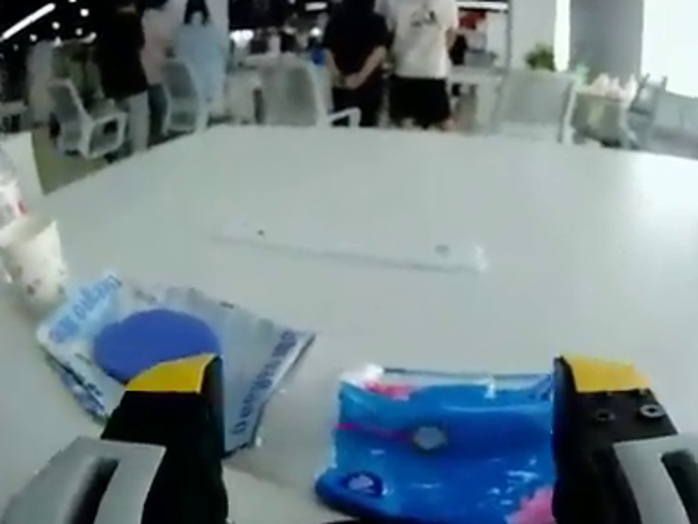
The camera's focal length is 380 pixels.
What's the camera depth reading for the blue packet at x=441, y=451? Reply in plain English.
It's 16.4 cm away.
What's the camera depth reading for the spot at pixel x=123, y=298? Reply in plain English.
Maybe 28.1 cm.
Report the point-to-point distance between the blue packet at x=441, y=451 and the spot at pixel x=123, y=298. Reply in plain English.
About 26.4 cm, straight-line.
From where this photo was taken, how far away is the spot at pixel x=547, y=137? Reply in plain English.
Somewhere near 175.7 cm.
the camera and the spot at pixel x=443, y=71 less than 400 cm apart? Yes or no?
yes
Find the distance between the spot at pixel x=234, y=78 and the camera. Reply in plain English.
Depth: 286.3 cm.
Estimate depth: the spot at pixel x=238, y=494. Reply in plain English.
It's about 16.2 cm away.
